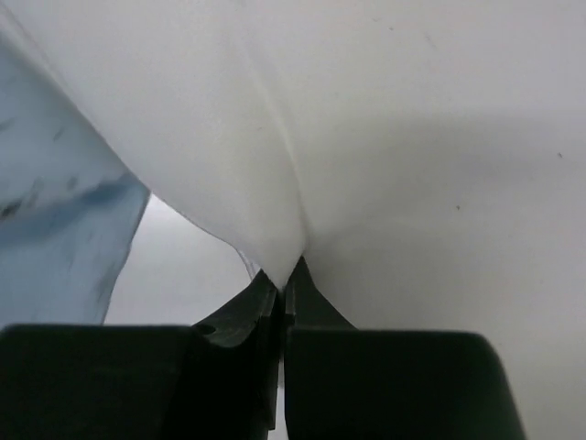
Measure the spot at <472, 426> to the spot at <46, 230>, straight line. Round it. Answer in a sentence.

My estimate is 32 centimeters.

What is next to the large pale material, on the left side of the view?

a bluish patterned thing

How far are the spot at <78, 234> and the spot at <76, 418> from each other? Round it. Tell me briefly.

Roughly 29 centimeters.

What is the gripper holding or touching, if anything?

The gripper is pinching a piece of whitish fabric.

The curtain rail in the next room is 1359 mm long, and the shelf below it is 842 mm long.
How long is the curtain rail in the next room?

The curtain rail is 1359 mm long.

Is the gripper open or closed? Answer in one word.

Closed

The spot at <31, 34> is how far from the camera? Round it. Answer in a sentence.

That's 25 centimeters.

